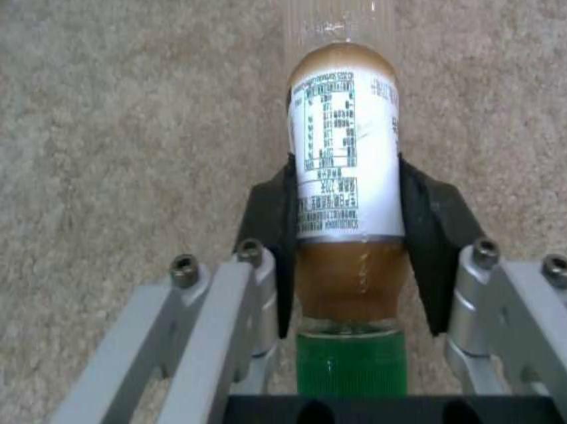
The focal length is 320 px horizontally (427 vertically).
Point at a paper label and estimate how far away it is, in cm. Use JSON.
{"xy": [344, 107], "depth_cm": 11.6}
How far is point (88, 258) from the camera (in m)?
0.15
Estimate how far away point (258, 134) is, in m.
0.17
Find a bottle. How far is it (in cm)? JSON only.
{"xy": [351, 270], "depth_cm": 10.7}
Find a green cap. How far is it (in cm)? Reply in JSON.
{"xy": [357, 366], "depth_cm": 10.0}
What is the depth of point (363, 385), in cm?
9.9
